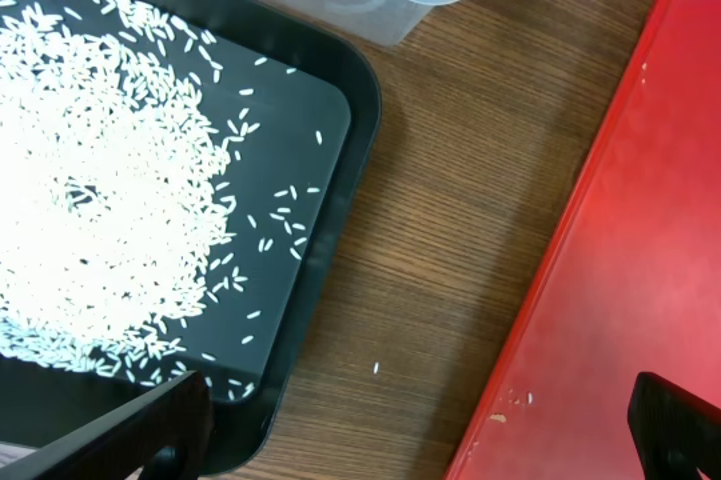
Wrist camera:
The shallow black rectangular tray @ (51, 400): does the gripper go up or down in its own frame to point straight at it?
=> down
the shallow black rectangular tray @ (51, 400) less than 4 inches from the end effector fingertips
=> no
